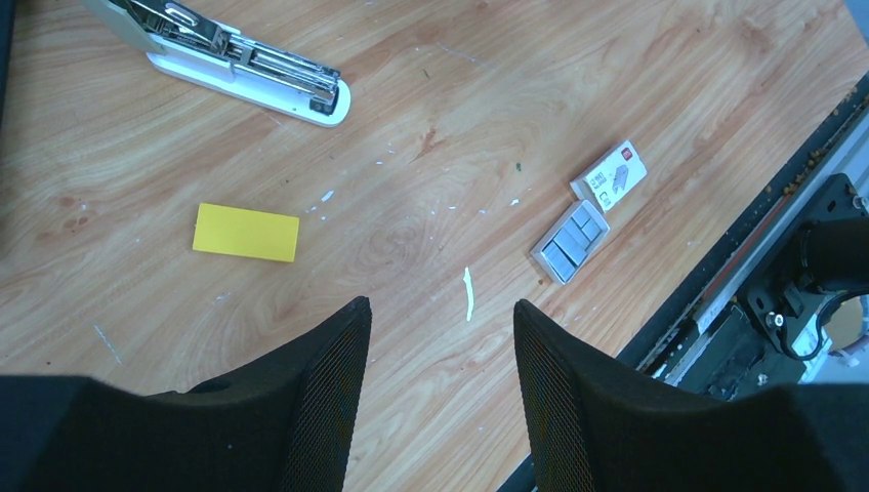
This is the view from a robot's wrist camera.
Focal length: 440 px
(1) What's the approach distance from the fingertips to the stapler at column 197, row 48?
a: 0.224 meters
b: 0.129 meters
Solution: b
(2) Lateral offset, tool tip to the stapler at column 197, row 48?
a: right: 0.121 meters
b: left: 0.121 meters
Solution: b
(3) Estimate how much forward motion is left before the fingertips come level with the yellow card.
a: 0.141 meters
b: 0.072 meters
c: 0.037 meters
d: 0.019 meters
Solution: b
(4) Please find the distance between the small white box at column 611, row 178 and the gripper's fingertips.
a: 0.376 meters
b: 0.127 meters
c: 0.218 meters
Solution: c
(5) How far to the side of the end effector does the yellow card lie?
a: left: 0.108 meters
b: right: 0.108 meters
Solution: a
